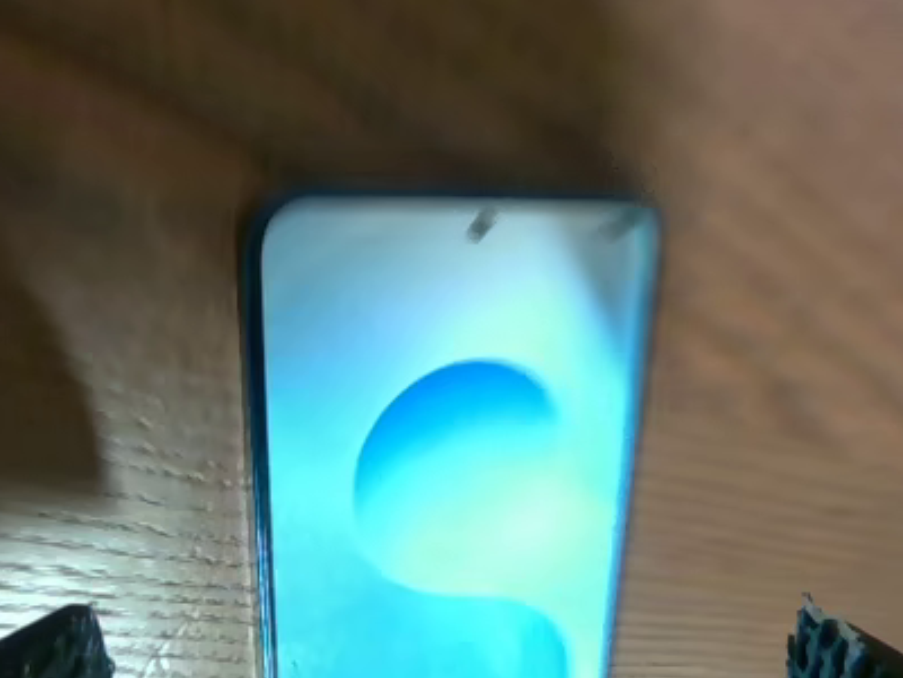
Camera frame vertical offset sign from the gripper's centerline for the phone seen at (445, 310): Up.
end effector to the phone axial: 42 mm.
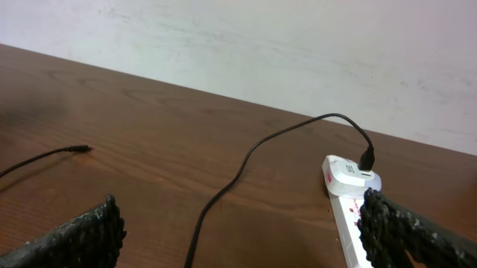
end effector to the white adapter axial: 192 mm.
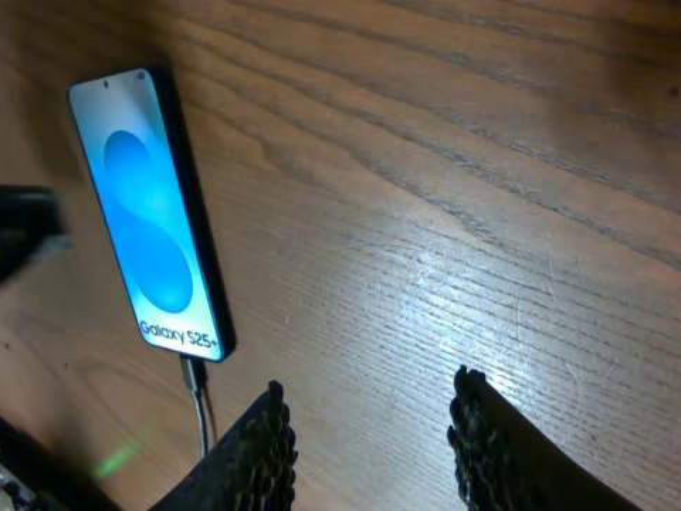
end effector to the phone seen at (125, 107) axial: 157 mm.
